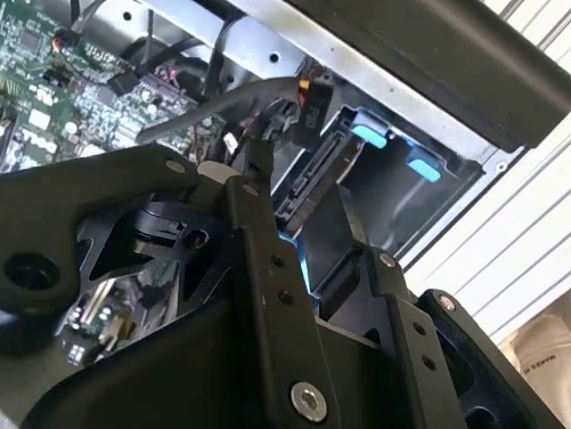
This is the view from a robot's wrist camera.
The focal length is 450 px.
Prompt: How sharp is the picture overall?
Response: It is somewhat soft and grainy, with fine details on the circuit board hard to make out.

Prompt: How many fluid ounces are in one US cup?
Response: 8 fluid ounces

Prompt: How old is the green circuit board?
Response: The photo can't show that.

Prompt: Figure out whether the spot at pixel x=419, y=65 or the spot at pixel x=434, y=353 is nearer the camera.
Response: the spot at pixel x=434, y=353

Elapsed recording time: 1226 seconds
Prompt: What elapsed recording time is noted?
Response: 1226 seconds

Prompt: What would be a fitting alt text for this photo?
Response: A black robotic gripper reaches into an open metal chassis with a green circuit board, cables and bright blue tabs.

